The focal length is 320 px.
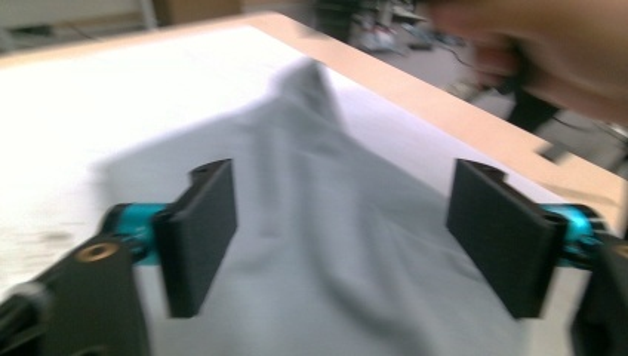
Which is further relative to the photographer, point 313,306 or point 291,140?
point 291,140

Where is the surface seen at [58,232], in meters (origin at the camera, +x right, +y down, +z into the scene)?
(-0.163, 0.034, 0.203)

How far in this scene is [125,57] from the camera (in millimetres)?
392

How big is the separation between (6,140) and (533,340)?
1.328 ft

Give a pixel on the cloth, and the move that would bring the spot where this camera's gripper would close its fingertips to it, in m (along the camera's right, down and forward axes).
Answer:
(333,245), offset (0.003, 0.043, 0.105)

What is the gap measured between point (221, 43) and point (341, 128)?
24.5 cm

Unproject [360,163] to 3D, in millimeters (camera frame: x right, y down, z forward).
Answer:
(41, -12, 283)

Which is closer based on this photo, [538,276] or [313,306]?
[538,276]

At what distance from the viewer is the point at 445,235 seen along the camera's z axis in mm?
233

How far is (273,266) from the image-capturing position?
20.0 centimetres

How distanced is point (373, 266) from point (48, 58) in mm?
434

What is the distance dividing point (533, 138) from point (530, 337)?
10.08 inches

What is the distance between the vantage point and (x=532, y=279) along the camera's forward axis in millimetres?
73

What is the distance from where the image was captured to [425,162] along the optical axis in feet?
0.96

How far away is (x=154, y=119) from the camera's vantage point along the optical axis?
0.30 metres

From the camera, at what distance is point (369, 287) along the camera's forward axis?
196 mm

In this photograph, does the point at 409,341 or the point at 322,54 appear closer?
the point at 409,341

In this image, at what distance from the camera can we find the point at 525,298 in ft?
0.25
